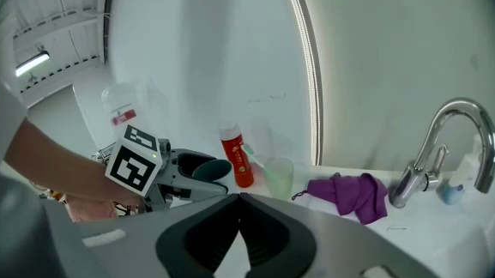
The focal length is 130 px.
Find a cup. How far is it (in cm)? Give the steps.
Position in the image: (278, 170)
Edges: (265, 179), (292, 179)
Apparent size = 292 - 265 = 27 px
Physical size: about 6.8 cm
Depth = focal length * physical size / apparent size = 130 * 6.8 / 27 = 32.7 cm
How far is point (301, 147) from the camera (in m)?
0.351
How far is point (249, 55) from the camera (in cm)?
32.2
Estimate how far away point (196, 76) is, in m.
0.477
